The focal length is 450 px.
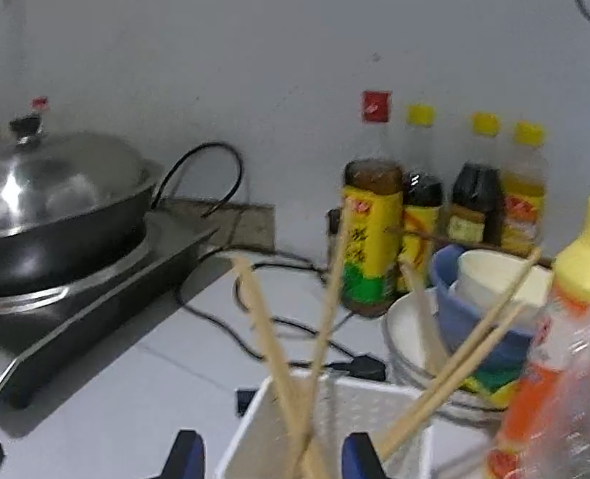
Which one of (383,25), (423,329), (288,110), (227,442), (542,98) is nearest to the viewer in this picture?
(227,442)

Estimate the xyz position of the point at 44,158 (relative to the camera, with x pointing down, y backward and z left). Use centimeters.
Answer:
(-10.2, -43.6, 27.4)

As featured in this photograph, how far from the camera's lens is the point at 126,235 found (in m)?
0.488

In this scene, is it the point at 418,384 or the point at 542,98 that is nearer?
the point at 418,384

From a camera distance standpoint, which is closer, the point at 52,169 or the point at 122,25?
the point at 52,169

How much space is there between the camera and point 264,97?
0.615 metres

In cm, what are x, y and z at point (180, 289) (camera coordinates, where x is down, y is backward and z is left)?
(6.6, -59.6, 15.6)

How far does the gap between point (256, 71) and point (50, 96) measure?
474 mm

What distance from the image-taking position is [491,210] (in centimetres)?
47.1

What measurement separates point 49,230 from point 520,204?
50.4cm

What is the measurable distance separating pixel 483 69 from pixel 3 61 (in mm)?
955

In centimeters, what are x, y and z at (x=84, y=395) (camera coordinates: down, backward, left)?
(15.2, -39.7, 21.5)

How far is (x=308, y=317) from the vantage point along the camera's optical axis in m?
0.529

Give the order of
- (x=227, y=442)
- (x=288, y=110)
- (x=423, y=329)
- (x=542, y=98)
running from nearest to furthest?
(x=227, y=442)
(x=423, y=329)
(x=542, y=98)
(x=288, y=110)

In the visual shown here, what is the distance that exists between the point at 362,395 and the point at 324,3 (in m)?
0.493

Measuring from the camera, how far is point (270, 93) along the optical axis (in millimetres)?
610

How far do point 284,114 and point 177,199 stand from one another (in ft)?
0.811

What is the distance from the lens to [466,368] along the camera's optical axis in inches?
8.37

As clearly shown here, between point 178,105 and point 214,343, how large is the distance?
398mm

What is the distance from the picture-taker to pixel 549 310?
0.749 feet

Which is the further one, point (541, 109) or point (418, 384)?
point (541, 109)

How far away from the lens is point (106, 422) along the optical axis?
36.6cm

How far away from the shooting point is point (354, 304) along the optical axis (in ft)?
1.730
